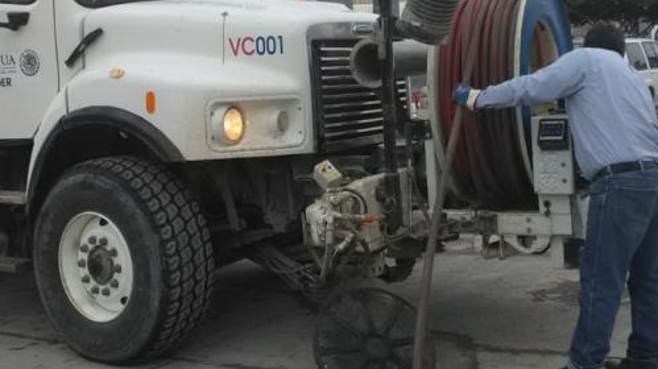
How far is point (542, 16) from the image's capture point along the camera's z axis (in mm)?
5234

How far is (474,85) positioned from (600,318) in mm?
1276

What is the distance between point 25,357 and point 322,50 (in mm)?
2526

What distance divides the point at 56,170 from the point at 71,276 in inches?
26.9

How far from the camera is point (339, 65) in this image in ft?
17.2

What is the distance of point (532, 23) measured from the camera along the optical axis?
4.98 meters

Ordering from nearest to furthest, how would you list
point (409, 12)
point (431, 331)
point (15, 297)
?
point (409, 12) < point (431, 331) < point (15, 297)

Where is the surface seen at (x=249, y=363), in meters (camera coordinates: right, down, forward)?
(-0.45, 1.00, 5.54)

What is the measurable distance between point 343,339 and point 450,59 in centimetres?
150

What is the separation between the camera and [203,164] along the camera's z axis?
5344 millimetres

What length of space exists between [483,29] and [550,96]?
533mm

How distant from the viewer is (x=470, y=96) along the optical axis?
15.4 ft

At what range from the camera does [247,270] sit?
26.3 ft

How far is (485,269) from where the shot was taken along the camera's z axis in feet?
24.8

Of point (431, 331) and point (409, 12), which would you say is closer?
point (409, 12)

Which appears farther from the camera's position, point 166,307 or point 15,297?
point 15,297

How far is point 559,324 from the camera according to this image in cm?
601

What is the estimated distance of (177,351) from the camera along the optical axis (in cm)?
564

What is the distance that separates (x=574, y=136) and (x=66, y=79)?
2.84 metres

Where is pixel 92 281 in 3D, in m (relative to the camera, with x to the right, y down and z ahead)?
(-1.32, 0.54, 5.46)

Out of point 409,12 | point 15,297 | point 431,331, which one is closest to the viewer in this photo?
point 409,12

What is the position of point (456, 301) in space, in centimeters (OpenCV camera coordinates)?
(85, 78, 662)
